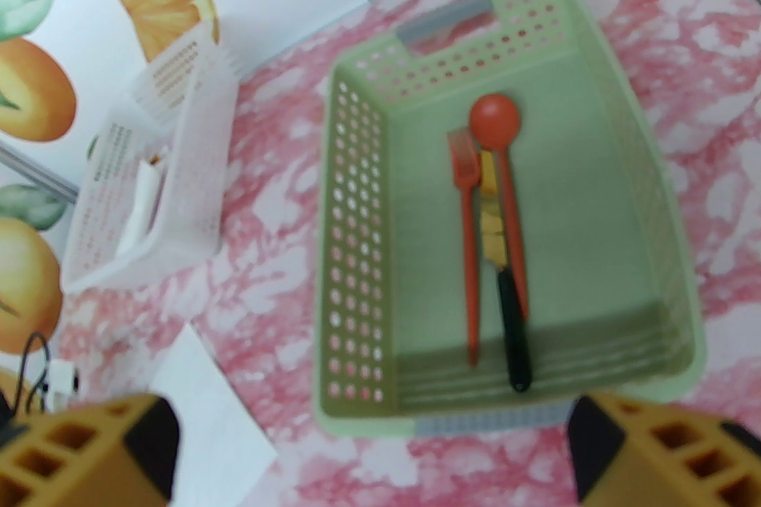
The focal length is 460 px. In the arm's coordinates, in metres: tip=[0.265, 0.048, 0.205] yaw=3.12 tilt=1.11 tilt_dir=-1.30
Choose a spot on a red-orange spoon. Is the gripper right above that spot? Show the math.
Red-orange spoon: pixel (495, 117)
Going straight down, the gripper lands at: (550, 435)
Gap right in the image: about 0.002 m
Gap up in the image: about 0.230 m
Image right, in the arm's axes = (cos(yaw), sin(yaw)) = (cos(3.12), sin(3.12)) = (-1.000, 0.022)
Image up, in the arm's axes = (-sin(yaw), cos(yaw)) = (-0.022, -1.000)
Move = gap right * image right + gap up * image up = 0.002 * (-1.000, 0.022) + 0.230 * (-0.022, -1.000) = (-0.007, -0.230) m
Goal = tip + move = (0.265, 0.048) + (-0.007, -0.230) = (0.258, -0.182) m
Distance to move = sqrt((-0.007)^2 + (-0.230)^2) = 0.230 m
Lined up (within 0.02 m)? 0.230 >= 0.02, so no
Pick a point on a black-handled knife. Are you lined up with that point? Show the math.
Black-handled knife: pixel (510, 315)
Going straight down, the gripper lands at: (550, 435)
Gap right in the image: about -0.016 m
Gap up in the image: about 0.082 m
Image right, in the arm's axes = (cos(yaw), sin(yaw)) = (cos(3.12), sin(3.12)) = (-1.000, 0.022)
Image up, in the arm's axes = (-sin(yaw), cos(yaw)) = (-0.022, -1.000)
Move = gap right * image right + gap up * image up = -0.016 * (-1.000, 0.022) + 0.082 * (-0.022, -1.000) = (0.014, -0.082) m
Goal = tip + move = (0.265, 0.048) + (0.014, -0.082) = (0.279, -0.034) m
Distance to move = sqrt(0.014^2 + (-0.082)^2) = 0.083 m
Lined up (within 0.02 m)? 0.083 >= 0.02, so no
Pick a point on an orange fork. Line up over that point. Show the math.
Orange fork: pixel (468, 233)
Going straight down, the gripper lands at: (550, 435)
Gap right in the image: about -0.038 m
Gap up in the image: about 0.148 m
Image right, in the arm's axes = (cos(yaw), sin(yaw)) = (cos(3.12), sin(3.12)) = (-1.000, 0.022)
Image up, in the arm's axes = (-sin(yaw), cos(yaw)) = (-0.022, -1.000)
Move = gap right * image right + gap up * image up = -0.038 * (-1.000, 0.022) + 0.148 * (-0.022, -1.000) = (0.035, -0.149) m
Goal = tip + move = (0.265, 0.048) + (0.035, -0.149) = (0.300, -0.101) m
Distance to move = sqrt(0.035^2 + (-0.149)^2) = 0.153 m
Lined up to begin with (within 0.02 m)? 0.153 >= 0.02, so no
